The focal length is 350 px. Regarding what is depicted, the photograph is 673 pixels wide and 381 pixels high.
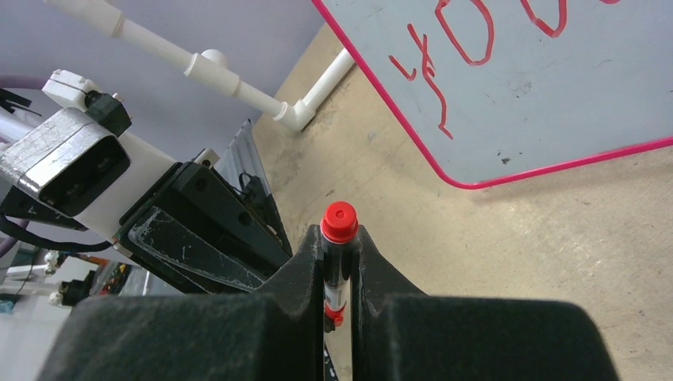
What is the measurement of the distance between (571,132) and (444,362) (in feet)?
0.754

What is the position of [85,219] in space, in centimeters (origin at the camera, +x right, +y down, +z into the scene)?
(-13.7, 1.3, 18.1)

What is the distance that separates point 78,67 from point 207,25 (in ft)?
0.743

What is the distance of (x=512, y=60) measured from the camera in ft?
0.640

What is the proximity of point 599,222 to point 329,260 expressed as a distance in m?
0.204

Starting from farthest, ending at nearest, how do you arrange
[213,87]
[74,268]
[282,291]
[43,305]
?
[43,305]
[74,268]
[213,87]
[282,291]

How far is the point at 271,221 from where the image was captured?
513 mm

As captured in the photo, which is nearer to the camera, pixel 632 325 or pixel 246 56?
pixel 632 325

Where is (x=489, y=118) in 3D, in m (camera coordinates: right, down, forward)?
(0.096, -0.050, 0.226)

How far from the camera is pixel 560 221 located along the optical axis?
236 mm

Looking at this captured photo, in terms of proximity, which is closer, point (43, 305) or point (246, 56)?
point (246, 56)

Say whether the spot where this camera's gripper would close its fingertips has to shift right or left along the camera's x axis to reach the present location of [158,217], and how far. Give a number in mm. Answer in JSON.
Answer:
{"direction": "left", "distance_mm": 100}

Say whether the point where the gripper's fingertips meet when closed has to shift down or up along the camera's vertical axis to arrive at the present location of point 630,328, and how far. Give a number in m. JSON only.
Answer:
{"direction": "down", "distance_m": 0.048}

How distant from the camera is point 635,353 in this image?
18.6 cm

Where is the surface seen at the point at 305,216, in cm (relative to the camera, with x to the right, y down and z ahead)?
(-4.9, 2.8, 46.1)

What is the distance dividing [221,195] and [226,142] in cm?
58.6

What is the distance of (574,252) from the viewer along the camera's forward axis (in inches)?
8.81

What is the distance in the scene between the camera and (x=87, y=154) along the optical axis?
0.504 ft

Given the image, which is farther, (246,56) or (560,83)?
(246,56)

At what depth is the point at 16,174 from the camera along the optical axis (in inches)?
5.58

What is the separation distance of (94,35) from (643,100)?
717 millimetres

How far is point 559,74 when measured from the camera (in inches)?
7.47

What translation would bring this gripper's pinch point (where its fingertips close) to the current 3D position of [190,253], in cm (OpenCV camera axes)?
(-8.4, 0.7, 4.6)

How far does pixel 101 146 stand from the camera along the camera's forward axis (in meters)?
0.159

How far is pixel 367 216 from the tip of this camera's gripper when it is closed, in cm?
23.0

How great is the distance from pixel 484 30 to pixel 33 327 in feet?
11.031

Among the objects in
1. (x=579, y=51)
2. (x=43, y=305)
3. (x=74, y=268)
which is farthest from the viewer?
(x=43, y=305)
